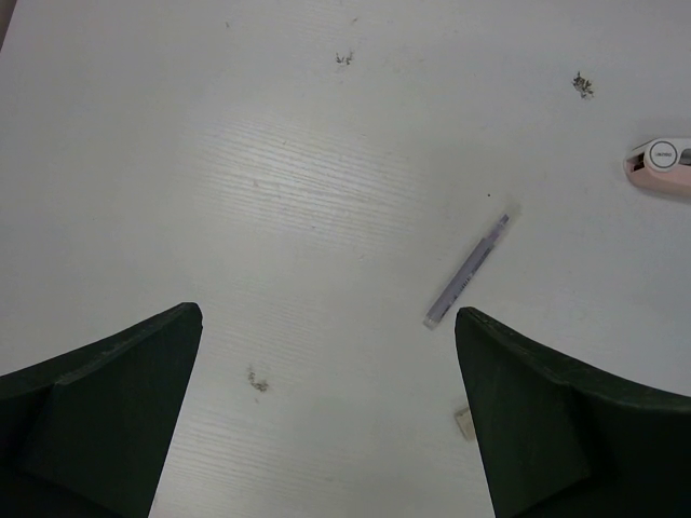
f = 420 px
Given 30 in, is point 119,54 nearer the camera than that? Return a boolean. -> True
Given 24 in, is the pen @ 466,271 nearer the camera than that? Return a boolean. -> True
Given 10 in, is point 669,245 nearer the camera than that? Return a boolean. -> False
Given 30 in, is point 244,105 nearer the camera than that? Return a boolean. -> True
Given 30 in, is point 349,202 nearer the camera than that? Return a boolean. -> True
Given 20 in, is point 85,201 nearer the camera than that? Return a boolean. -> True
